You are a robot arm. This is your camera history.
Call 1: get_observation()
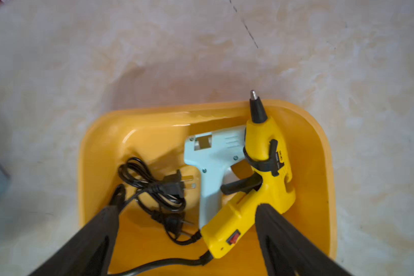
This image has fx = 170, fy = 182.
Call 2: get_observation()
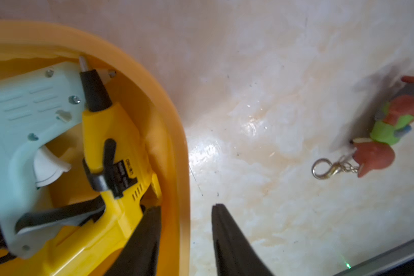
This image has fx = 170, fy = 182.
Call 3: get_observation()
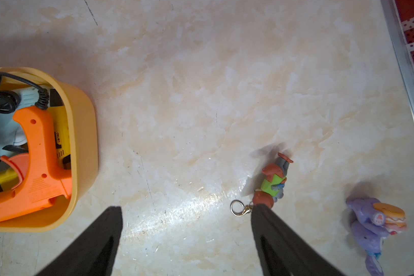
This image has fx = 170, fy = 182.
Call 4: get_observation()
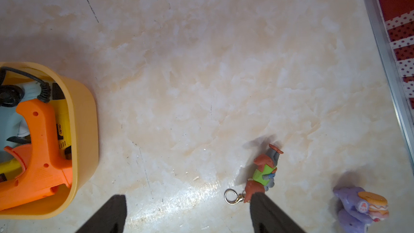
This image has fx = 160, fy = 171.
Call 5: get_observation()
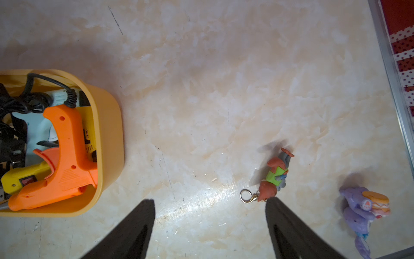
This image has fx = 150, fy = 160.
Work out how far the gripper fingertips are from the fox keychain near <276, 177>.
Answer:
160 mm
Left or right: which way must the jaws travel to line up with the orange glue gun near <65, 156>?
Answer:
Left
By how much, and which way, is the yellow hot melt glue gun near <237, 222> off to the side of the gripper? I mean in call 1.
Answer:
51 mm right
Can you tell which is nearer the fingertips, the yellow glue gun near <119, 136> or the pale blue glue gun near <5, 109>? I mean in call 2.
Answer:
The yellow glue gun
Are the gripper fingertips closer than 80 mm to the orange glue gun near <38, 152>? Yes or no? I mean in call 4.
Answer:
No
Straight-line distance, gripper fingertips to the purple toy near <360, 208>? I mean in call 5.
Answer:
258 mm
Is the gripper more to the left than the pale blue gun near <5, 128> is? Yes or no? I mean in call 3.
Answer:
No
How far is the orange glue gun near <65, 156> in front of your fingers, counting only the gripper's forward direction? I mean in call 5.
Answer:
80 mm
